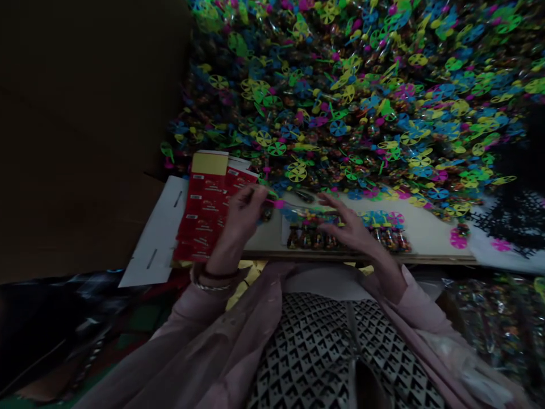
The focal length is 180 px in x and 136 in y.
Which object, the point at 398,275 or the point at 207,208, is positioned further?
the point at 207,208

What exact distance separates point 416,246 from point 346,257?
20.0 centimetres

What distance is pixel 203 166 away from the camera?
45.6 cm

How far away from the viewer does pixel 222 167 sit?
0.445m

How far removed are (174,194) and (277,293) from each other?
37.2 centimetres

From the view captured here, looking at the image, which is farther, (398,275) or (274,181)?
(274,181)

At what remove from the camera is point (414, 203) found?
440mm

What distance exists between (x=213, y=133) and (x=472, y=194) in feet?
2.334

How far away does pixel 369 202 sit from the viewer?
0.458m

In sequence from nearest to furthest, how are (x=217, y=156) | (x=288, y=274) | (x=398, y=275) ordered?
(x=398, y=275) → (x=288, y=274) → (x=217, y=156)

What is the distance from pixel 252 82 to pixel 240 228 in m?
0.437

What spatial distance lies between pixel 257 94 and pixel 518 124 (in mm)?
724

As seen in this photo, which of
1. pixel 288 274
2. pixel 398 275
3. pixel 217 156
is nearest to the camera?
pixel 398 275

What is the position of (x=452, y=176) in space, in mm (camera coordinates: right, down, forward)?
(511, -105, 441)

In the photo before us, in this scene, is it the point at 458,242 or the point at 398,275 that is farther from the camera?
the point at 458,242

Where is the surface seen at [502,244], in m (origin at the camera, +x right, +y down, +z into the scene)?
(0.621, 0.143, 0.404)

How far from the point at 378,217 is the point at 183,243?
478 mm

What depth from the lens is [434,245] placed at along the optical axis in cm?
41.7

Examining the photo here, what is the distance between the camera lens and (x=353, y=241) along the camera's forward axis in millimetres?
277

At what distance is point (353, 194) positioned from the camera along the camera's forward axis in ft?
1.507

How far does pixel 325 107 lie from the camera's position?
1.281ft

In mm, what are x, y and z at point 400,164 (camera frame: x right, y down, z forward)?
(329, -136, 418)

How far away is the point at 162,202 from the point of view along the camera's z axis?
456 mm
